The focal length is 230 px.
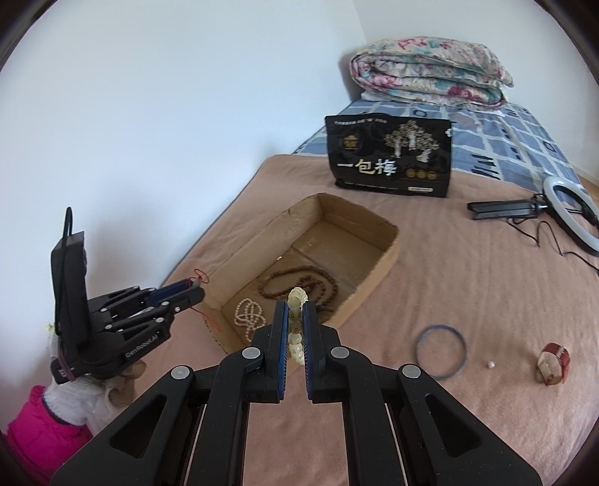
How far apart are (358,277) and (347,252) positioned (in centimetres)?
5.1

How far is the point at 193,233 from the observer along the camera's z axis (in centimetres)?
49.1

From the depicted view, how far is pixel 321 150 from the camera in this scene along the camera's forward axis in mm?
628

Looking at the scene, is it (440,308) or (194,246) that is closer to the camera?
(440,308)

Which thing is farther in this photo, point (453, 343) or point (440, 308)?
point (440, 308)

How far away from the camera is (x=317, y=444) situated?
0.619 feet

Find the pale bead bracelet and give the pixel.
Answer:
(296,329)

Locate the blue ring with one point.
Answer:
(442, 351)

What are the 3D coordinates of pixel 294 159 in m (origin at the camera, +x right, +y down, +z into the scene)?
(-0.001, -0.236, 0.582)

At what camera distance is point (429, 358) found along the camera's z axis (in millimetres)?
214

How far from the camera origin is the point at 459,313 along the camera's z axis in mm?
233

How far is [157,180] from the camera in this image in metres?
0.39

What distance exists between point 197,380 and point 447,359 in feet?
0.88

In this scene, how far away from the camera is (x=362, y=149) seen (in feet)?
1.25

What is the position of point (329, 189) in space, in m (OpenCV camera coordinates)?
(0.074, -0.124, 0.471)

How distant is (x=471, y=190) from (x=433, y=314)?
0.28 meters

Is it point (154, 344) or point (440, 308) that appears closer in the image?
point (154, 344)

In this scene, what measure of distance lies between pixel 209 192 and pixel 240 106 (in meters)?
0.23

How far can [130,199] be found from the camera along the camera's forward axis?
35.0 centimetres

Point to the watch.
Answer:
(553, 363)
